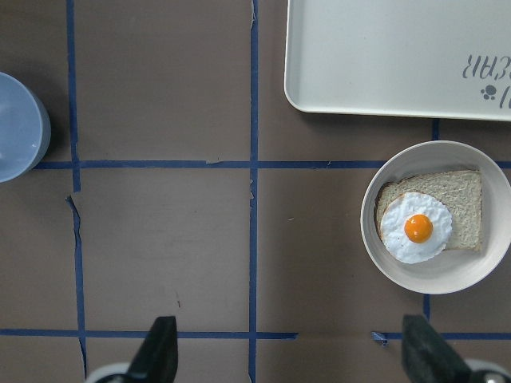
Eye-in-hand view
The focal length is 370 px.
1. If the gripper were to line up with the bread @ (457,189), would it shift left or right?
The answer is right.
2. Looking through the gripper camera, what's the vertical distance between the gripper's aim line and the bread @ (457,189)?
28 millimeters up in the wrist view.
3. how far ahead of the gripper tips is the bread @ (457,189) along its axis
320 millimeters forward.
